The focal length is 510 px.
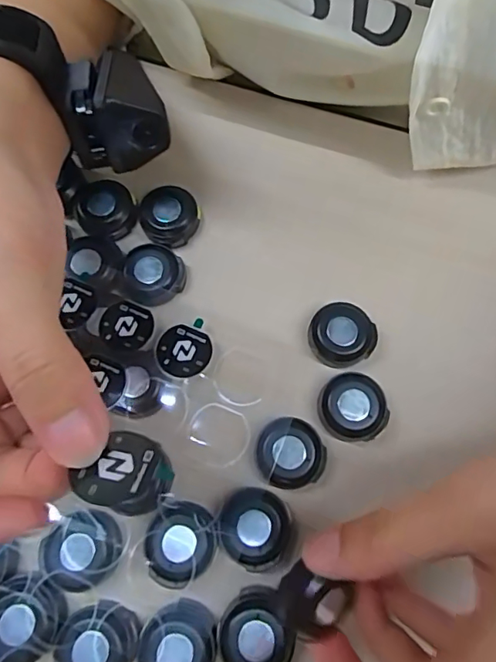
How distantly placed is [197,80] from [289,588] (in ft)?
0.834

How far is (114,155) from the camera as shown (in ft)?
0.696

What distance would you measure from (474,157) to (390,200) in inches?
1.79

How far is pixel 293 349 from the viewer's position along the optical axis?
9.41 inches

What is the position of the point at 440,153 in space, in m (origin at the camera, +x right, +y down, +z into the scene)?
(0.094, -0.087, 0.238)

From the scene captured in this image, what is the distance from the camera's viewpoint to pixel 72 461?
14.1 centimetres

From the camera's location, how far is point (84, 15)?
0.245m

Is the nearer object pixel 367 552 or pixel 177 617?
pixel 367 552

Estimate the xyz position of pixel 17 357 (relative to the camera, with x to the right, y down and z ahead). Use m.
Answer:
(-0.060, 0.007, 0.135)

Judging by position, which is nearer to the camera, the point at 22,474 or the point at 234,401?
the point at 22,474

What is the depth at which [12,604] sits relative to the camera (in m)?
0.207

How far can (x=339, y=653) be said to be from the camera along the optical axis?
7.13 inches

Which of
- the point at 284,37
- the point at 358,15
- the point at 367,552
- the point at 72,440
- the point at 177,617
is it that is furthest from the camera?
the point at 284,37

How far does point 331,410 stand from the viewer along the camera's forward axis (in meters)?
0.222

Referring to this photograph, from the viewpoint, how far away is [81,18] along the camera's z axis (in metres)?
0.243

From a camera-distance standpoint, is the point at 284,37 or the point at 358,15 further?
the point at 284,37

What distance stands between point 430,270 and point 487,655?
6.80 inches

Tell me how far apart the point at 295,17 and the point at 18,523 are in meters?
0.246

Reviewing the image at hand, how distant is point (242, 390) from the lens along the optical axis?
0.743 feet

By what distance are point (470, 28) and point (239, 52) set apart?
0.137m

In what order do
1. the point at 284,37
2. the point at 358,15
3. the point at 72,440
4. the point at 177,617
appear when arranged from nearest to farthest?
the point at 72,440, the point at 177,617, the point at 358,15, the point at 284,37

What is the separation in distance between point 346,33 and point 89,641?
0.287 meters

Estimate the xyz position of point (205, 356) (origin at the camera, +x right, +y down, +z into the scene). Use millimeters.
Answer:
(-19, 11, 230)
